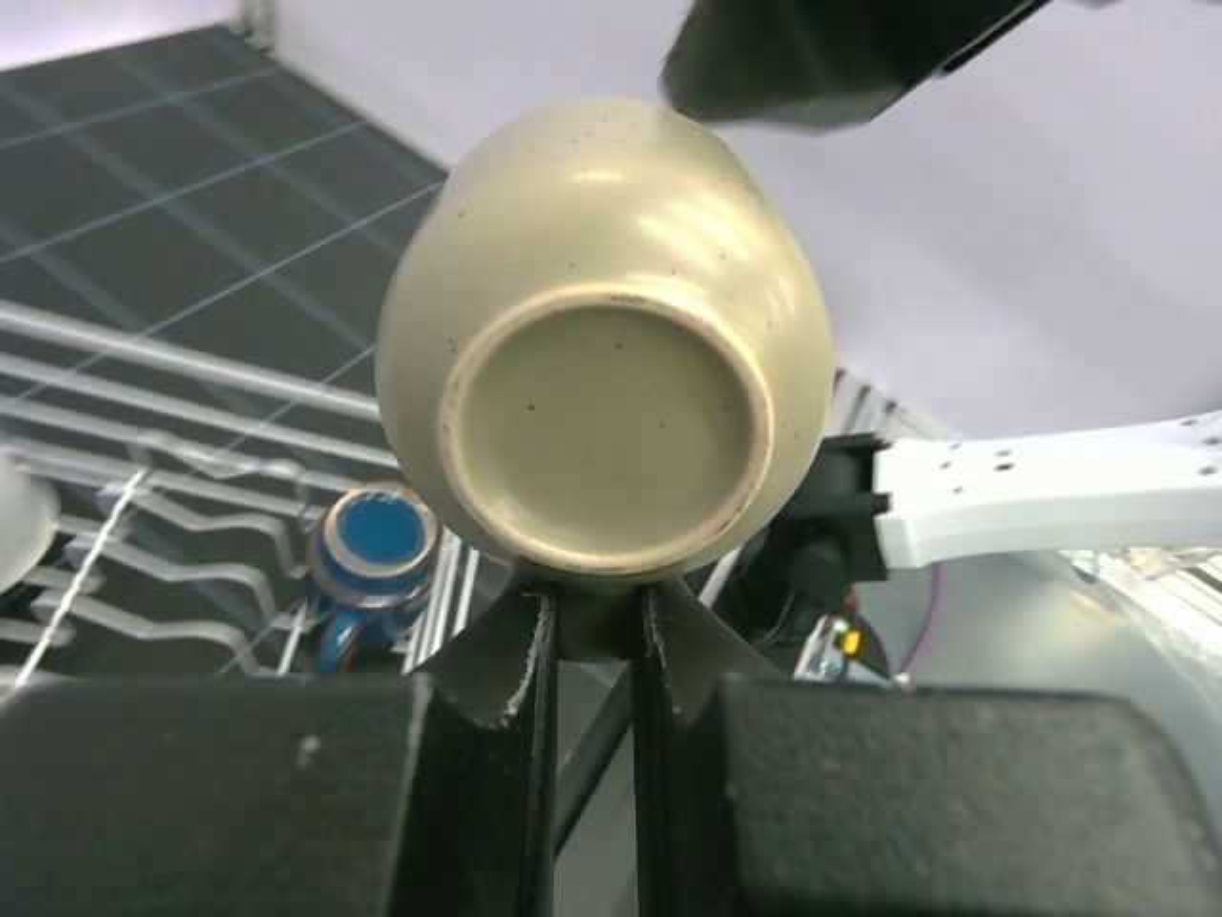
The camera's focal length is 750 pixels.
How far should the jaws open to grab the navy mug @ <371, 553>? 5.7 centimetres
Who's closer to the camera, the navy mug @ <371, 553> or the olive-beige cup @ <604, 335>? the olive-beige cup
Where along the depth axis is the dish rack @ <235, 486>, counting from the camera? 46.4 centimetres
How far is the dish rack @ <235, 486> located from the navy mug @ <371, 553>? 16.8 centimetres
